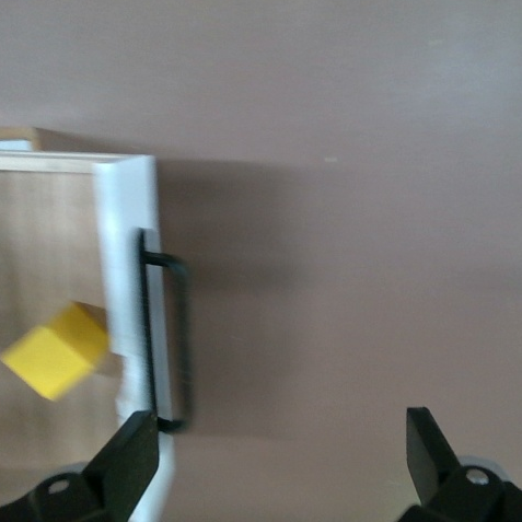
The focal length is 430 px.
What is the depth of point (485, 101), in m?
0.432
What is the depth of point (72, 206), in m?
0.347
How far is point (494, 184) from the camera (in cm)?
45.7
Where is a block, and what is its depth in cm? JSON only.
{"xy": [56, 349], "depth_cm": 34.0}
